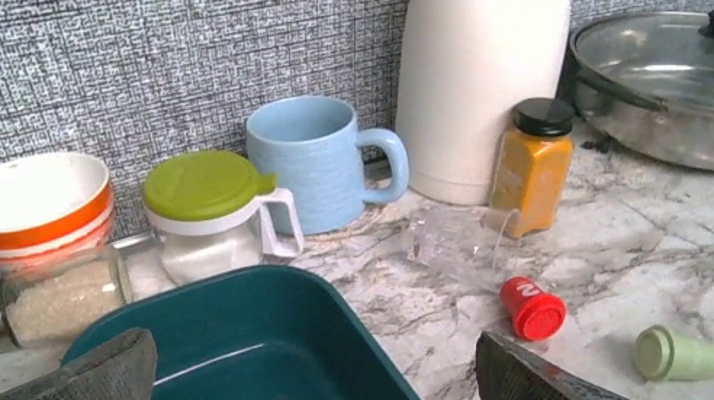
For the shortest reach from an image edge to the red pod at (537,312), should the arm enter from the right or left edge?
right

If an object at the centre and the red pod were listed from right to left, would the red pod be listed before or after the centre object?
before

